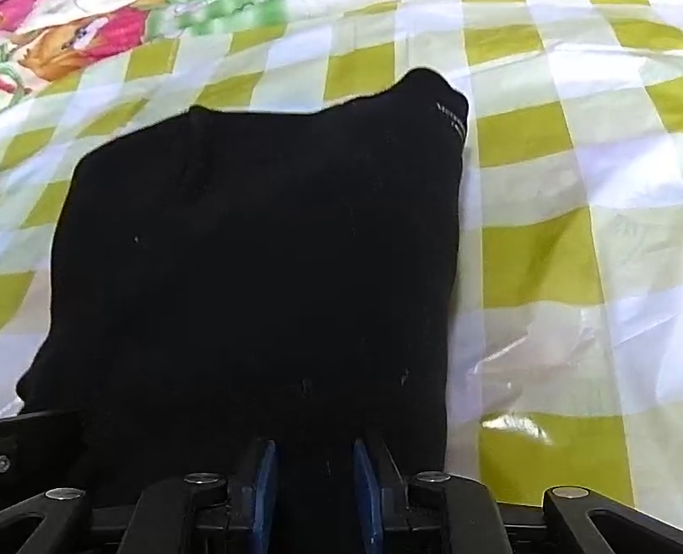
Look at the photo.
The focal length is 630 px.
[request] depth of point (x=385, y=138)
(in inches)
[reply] About 11 inches.
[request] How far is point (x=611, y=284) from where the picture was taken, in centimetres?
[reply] About 26 centimetres.
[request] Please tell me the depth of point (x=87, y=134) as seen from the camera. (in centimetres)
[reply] Estimated at 51 centimetres.
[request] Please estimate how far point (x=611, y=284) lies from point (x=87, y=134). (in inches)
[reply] They're about 17 inches apart.
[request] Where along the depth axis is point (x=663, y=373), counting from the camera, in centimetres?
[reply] Maybe 22 centimetres.
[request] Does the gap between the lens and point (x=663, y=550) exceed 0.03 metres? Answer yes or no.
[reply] Yes
